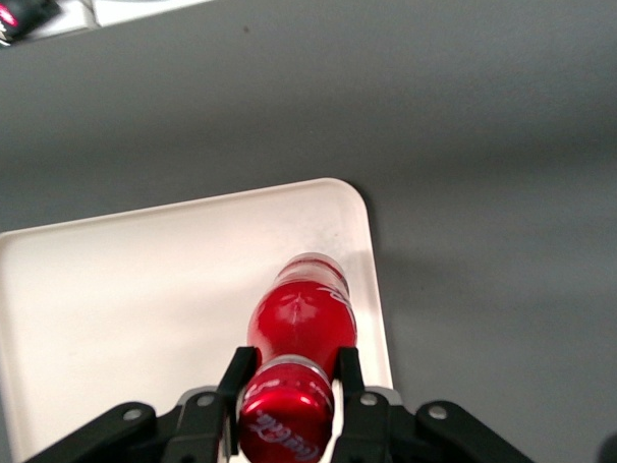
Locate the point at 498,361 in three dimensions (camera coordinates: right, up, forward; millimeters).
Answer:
(163, -112, 331)

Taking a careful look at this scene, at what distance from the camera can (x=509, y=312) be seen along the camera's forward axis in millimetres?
329

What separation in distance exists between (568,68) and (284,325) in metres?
0.325

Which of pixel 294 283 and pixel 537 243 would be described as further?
pixel 537 243

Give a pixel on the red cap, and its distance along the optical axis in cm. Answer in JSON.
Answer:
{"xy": [285, 428], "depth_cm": 10.7}

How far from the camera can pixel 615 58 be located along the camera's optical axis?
0.311 meters

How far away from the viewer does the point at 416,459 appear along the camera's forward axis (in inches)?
3.75

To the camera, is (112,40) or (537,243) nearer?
(537,243)

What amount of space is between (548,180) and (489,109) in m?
0.077

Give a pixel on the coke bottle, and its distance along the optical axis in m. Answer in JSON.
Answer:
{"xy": [298, 326], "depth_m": 0.148}

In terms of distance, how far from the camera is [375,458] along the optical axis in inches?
3.01

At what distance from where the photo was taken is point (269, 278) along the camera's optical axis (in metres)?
0.351

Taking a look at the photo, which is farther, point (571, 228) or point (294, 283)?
point (571, 228)

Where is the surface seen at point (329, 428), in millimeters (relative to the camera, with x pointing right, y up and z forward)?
(6, -56, 110)

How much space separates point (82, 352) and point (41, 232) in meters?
0.121

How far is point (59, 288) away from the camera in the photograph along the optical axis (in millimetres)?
375

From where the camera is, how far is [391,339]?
34.1cm

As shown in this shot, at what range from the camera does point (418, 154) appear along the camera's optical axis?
332 millimetres

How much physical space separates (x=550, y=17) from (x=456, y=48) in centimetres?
7.7
